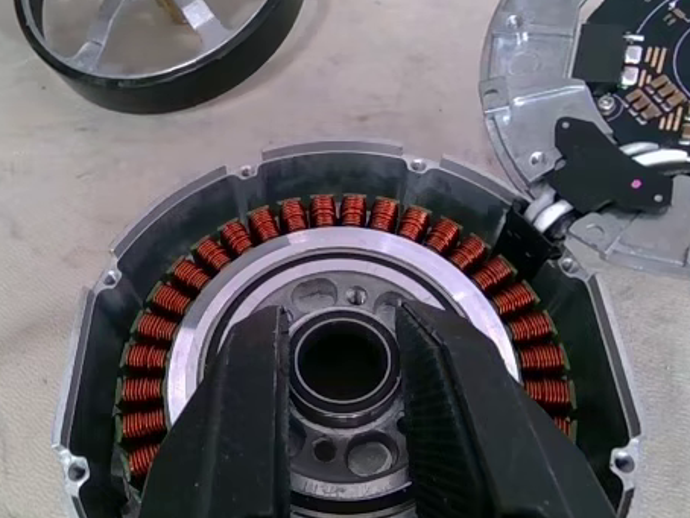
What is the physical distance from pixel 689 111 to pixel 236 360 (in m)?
0.097

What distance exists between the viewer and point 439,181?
0.402 ft

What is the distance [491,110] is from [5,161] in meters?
0.123

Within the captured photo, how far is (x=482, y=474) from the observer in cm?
6.2

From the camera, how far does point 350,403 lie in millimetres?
101

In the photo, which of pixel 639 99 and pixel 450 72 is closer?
pixel 639 99

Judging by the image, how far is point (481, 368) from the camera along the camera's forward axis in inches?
2.98

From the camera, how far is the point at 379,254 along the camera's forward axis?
115 mm

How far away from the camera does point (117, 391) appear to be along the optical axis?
107mm

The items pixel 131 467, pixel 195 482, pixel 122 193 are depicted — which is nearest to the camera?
pixel 195 482

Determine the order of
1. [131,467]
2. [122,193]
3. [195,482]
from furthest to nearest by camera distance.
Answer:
[122,193]
[131,467]
[195,482]

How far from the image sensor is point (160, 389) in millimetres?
106

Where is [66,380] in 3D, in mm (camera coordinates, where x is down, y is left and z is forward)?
(21, 49, 100)

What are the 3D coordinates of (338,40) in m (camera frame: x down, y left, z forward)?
(-0.063, 0.002, 0.174)

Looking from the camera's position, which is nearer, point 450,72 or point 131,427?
point 131,427

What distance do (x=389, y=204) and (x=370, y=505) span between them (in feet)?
0.190

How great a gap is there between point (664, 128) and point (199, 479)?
0.107 m

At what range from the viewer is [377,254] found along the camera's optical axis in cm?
11.5

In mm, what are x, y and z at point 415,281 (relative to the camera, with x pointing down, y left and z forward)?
(4, -13, 113)

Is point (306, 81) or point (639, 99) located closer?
point (639, 99)

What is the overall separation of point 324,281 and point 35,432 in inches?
2.64

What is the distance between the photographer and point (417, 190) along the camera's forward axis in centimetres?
12.4

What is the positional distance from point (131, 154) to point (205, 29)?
0.038 m
